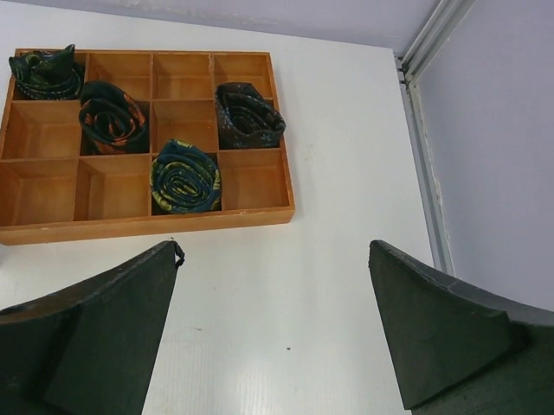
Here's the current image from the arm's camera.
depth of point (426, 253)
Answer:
The depth is 0.473 meters.
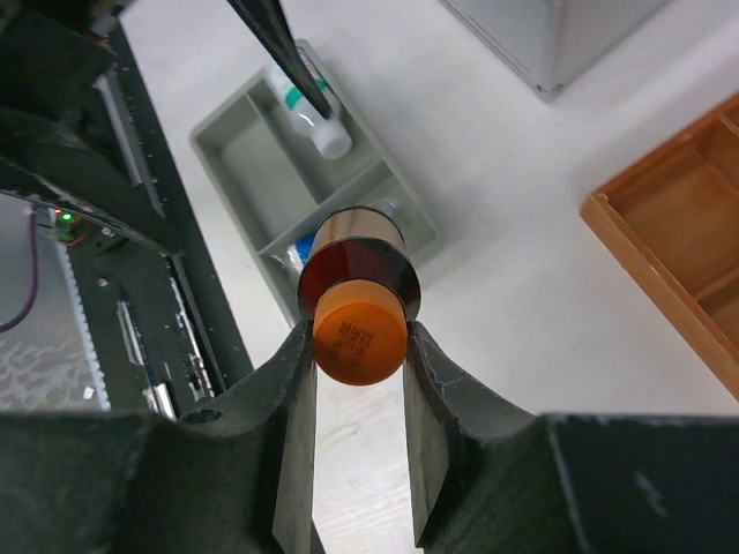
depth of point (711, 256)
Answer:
The depth is 0.302 meters.
